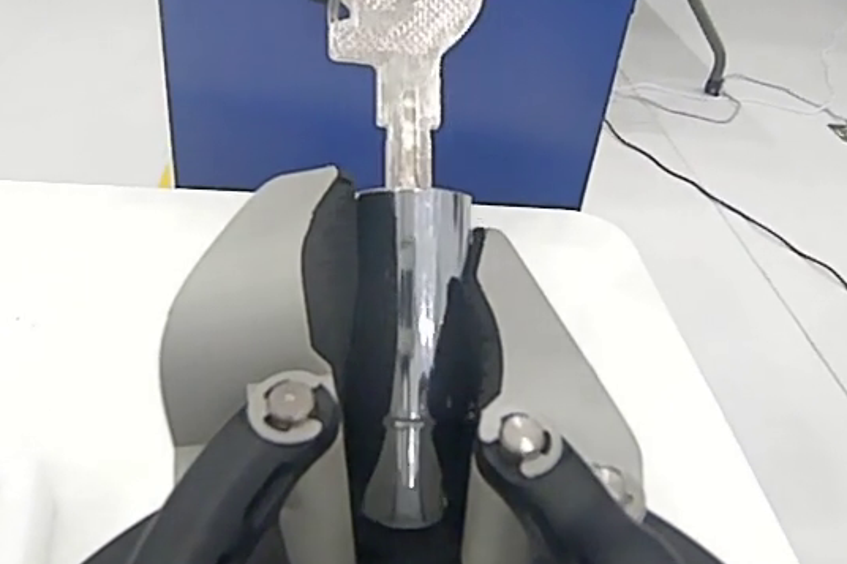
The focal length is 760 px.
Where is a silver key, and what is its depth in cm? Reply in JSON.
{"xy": [399, 8], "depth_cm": 12.8}
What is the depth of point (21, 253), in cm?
55.4
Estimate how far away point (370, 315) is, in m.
0.109
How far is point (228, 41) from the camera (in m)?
0.663
